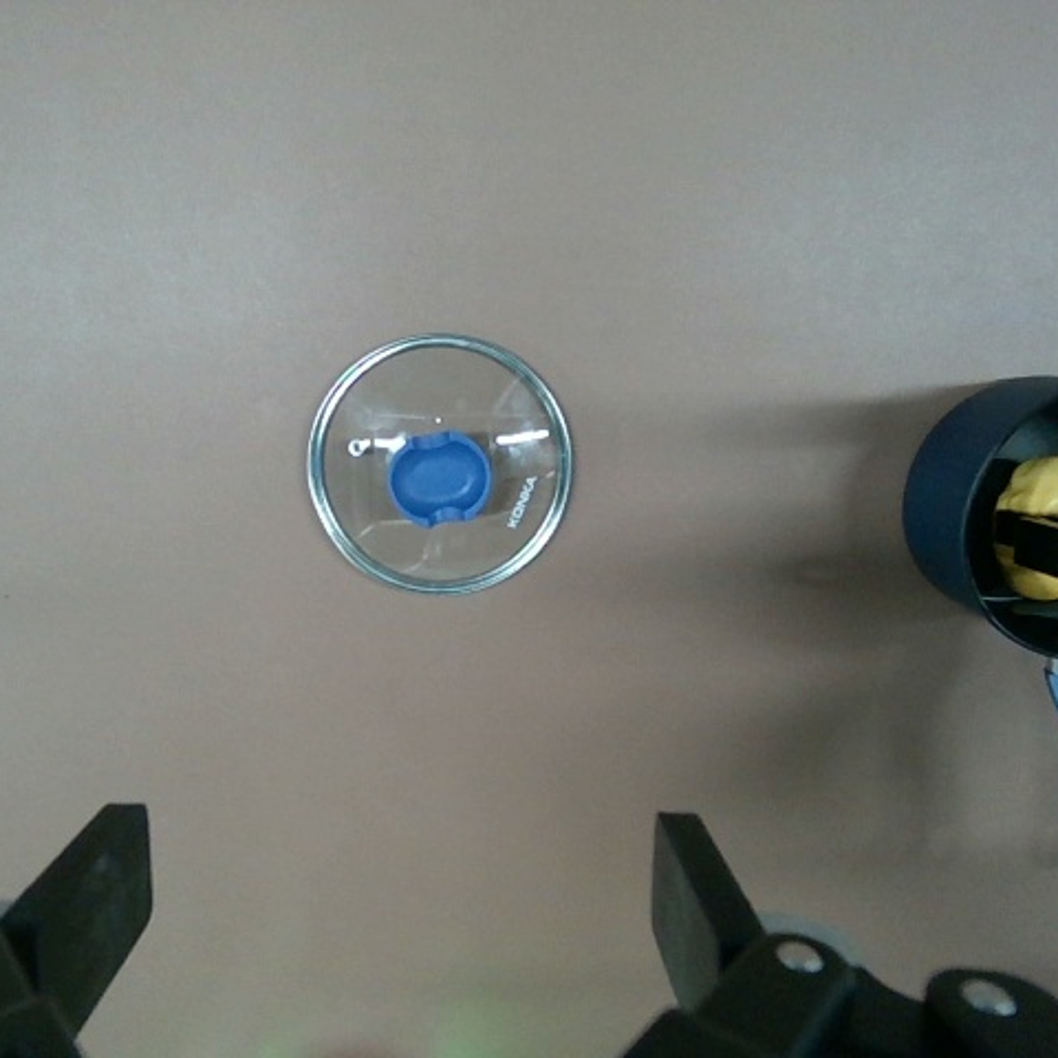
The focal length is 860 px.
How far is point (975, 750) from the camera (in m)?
0.608
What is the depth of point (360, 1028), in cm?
66.4
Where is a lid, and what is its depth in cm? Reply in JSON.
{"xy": [441, 446], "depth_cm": 51.5}
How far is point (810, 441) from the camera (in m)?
0.562
